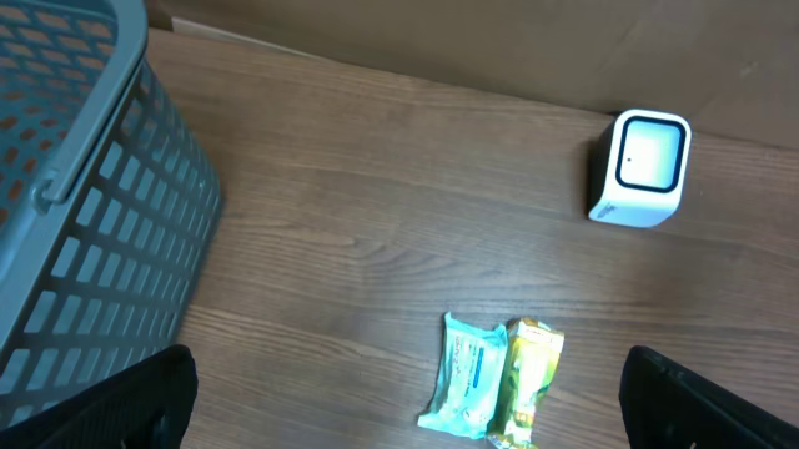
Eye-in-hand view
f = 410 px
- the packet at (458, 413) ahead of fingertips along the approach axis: 22.8 cm.
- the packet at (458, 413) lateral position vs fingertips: 6.1 cm right.
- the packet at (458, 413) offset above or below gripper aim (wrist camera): 29.6 cm down.
